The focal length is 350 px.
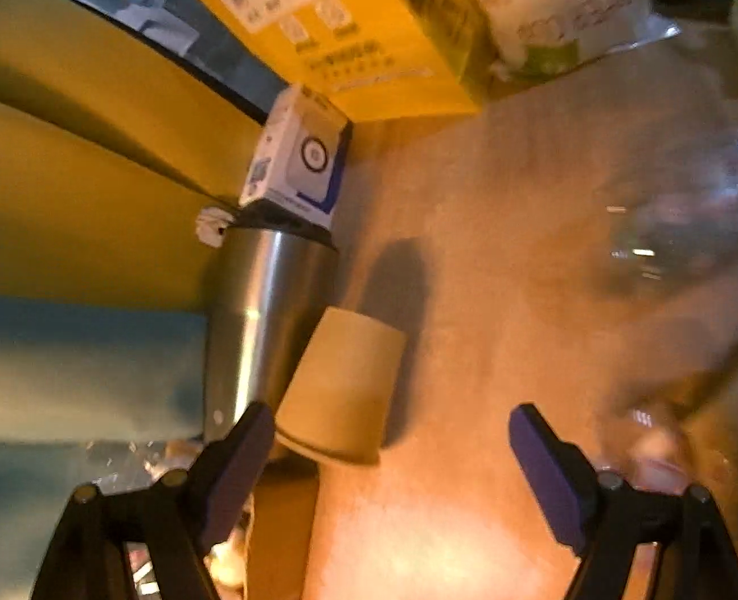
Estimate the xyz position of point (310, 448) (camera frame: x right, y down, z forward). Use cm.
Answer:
(-3.2, 7.7, 17.0)

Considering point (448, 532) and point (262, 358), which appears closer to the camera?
point (448, 532)

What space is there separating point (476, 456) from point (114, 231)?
254 millimetres

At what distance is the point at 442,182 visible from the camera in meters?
0.240

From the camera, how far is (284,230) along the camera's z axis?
0.216 m

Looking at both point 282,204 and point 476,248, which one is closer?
point 476,248

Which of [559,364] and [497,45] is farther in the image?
[497,45]

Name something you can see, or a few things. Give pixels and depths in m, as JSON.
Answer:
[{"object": "silver steel flask", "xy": [263, 313], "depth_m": 0.213}]

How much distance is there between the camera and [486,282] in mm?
203

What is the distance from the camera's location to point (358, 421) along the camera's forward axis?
0.582 feet

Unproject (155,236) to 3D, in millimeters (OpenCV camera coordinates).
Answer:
(-143, -44, 201)

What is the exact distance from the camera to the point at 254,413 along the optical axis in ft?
0.342

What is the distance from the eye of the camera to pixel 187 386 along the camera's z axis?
0.716 feet

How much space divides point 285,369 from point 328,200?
0.149m

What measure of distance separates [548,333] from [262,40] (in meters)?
0.288

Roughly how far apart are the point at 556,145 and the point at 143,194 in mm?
272

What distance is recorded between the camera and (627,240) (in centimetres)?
15.6

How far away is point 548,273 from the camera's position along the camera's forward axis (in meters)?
0.182
